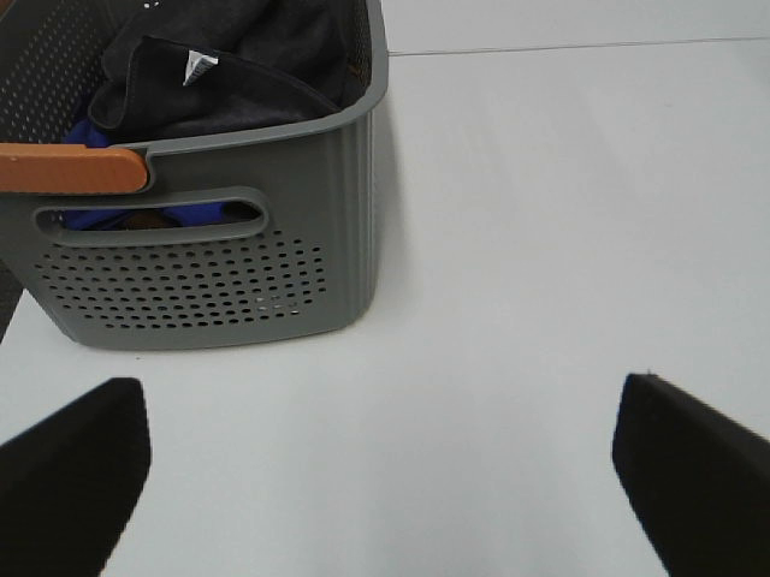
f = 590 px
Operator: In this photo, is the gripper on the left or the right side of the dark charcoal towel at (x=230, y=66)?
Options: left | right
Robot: right
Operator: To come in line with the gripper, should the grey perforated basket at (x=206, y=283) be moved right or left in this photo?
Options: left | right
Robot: right
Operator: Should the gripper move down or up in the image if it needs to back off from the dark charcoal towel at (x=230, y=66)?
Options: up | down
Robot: down
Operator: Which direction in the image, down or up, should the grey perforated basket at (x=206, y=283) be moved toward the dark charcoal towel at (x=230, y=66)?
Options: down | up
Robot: up
